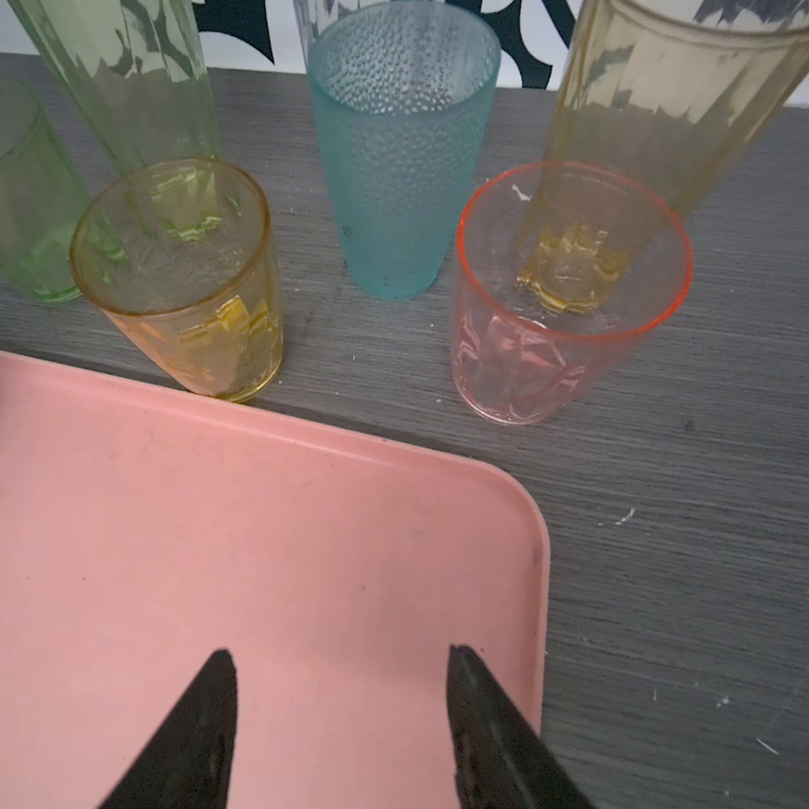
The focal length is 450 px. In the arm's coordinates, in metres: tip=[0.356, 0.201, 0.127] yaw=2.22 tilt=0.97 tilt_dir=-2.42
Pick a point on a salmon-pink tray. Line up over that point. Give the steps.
Salmon-pink tray: at (149, 526)
Where the gripper would land: (371, 668)
Offset right in the image ≈ -0.108 m
Offset up in the image ≈ 0.059 m
Image right, in the arm's axes = (cos(yaw), sin(yaw)) = (cos(2.22), sin(2.22)) = (-0.605, 0.797)
Image up, in the arm's axes = (-sin(yaw), cos(yaw)) = (-0.797, -0.605)
Move = offset right × image right + offset up × image up = -0.108 × (-0.605, 0.797) + 0.059 × (-0.797, -0.605) = (0.018, -0.122) m
Target = tip + move = (0.356, 0.201) + (0.018, -0.122) = (0.374, 0.079) m
Length of the move = √(0.018² + (-0.122)²) = 0.123 m
Already lined up (within 0.02 m)? 0.123 ≥ 0.02, so no
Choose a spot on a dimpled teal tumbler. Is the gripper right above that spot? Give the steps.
Dimpled teal tumbler: at (404, 63)
Where the gripper would land: (371, 668)
Offset right in the image ≈ 0.030 m
Offset up in the image ≈ 0.237 m
Image right, in the arm's axes = (cos(yaw), sin(yaw)) = (cos(2.22), sin(2.22)) = (-0.605, 0.797)
Image up, in the arm's axes = (-sin(yaw), cos(yaw)) = (-0.797, -0.605)
Move = offset right × image right + offset up × image up = 0.030 × (-0.605, 0.797) + 0.237 × (-0.797, -0.605) = (-0.207, -0.119) m
Target = tip + move = (0.356, 0.201) + (-0.207, -0.119) = (0.149, 0.082) m
Length of the move = √((-0.207)² + (-0.119)²) = 0.239 m
Lined up (within 0.02 m)? 0.239 ≥ 0.02, so no
